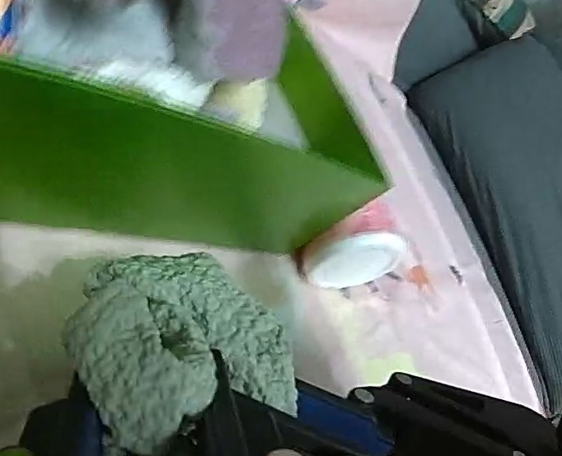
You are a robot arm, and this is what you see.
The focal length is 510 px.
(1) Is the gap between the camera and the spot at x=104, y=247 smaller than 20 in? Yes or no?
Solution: Yes
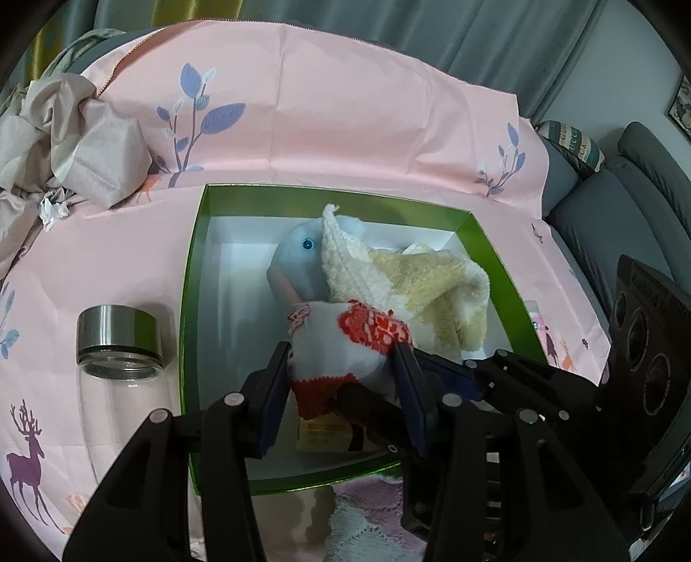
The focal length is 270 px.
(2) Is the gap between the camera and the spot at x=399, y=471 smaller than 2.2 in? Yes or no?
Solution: No
